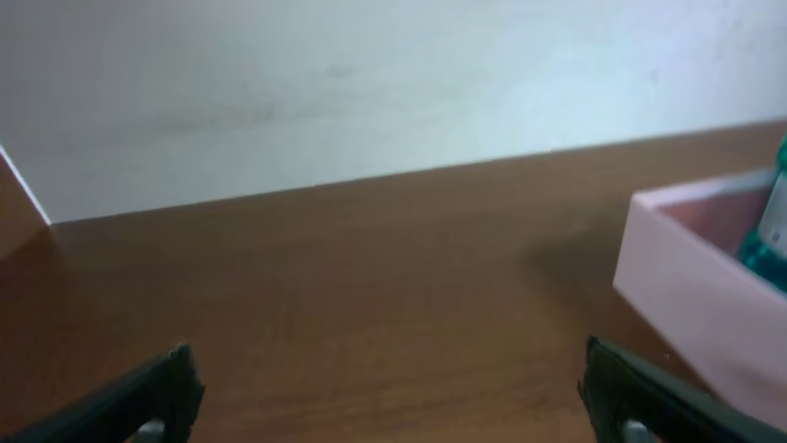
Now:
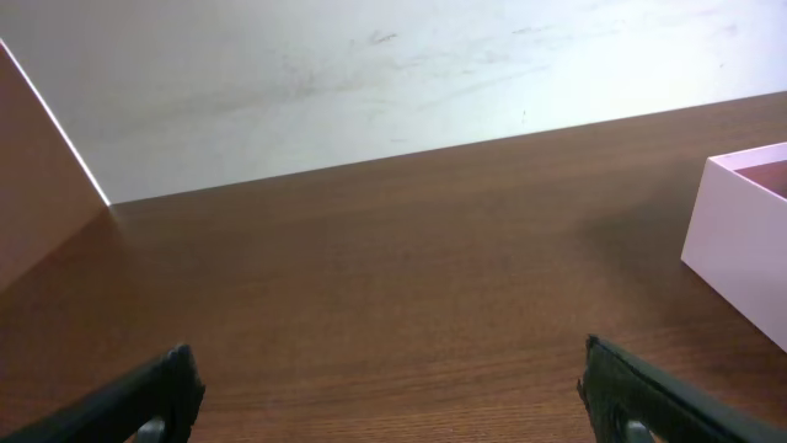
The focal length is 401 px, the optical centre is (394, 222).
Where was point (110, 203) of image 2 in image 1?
[50, 223]
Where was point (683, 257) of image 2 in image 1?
[614, 283]
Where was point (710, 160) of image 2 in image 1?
[635, 195]
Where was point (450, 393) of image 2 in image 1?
[400, 420]
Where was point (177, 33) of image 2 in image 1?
[132, 55]
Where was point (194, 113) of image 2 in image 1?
[148, 135]
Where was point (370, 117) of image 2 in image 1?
[329, 144]
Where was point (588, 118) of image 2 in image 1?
[534, 151]
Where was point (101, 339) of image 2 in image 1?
[33, 373]
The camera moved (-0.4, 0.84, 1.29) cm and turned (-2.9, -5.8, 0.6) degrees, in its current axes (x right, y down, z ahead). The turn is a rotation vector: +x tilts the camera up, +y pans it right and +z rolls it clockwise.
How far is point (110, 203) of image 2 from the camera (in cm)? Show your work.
Match in image 1: (50, 223)
Lens distortion: small
Corrected for the turn = (50, 223) rotated by (2.9, 5.8, -0.6) degrees = (115, 206)
Parallax in x = 115 - 110 = 5 px, too small to triangulate
Estimated depth: about 68.8 cm
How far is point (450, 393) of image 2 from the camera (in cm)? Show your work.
Match in image 1: (400, 420)
Lens distortion: small
Corrected for the turn = (400, 420) rotated by (2.9, 5.8, -0.6) degrees = (442, 396)
Parallax in x = 442 - 450 = -8 px, too small to triangulate
Estimated depth: about 27.1 cm
